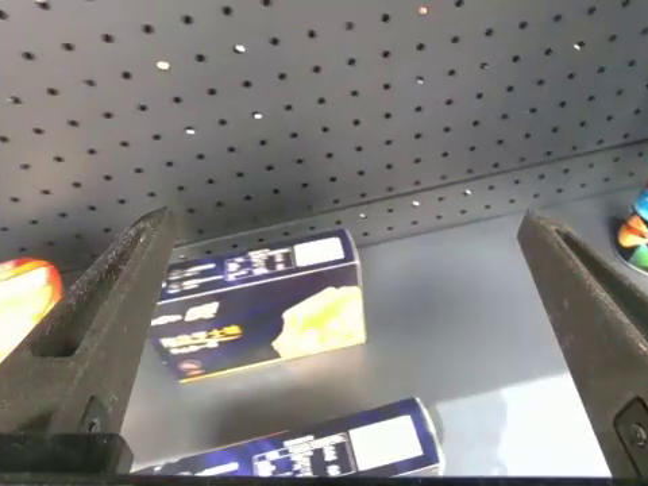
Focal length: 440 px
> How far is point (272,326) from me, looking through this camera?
Point (272,326) appears at a camera distance of 13.1 inches.
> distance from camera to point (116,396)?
The estimated depth of point (116,396) from the camera is 3.3 inches.
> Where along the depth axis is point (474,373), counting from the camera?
From where the picture was taken, point (474,373) is about 13.4 inches away.
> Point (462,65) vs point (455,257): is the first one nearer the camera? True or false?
true
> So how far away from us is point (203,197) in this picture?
Point (203,197) lies at roughly 16.0 inches from the camera.
